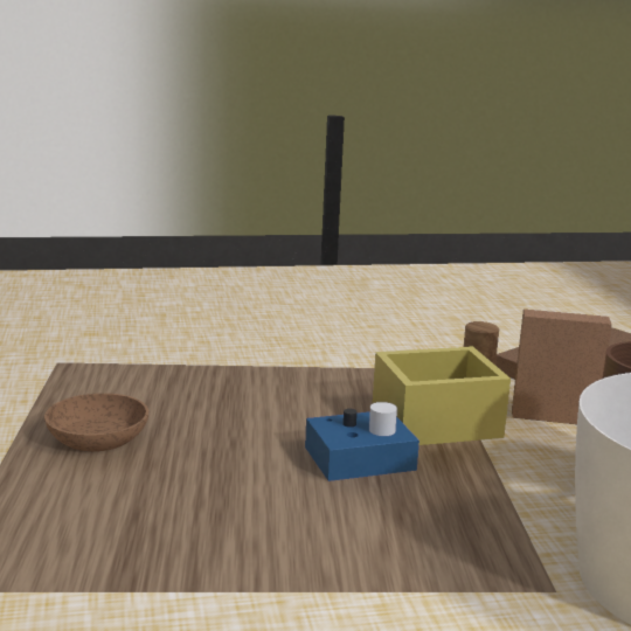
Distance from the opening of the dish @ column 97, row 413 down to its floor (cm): 1.9
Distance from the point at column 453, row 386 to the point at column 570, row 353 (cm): 12.4
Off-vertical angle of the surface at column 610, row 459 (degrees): 2
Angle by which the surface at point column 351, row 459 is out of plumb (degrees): 0
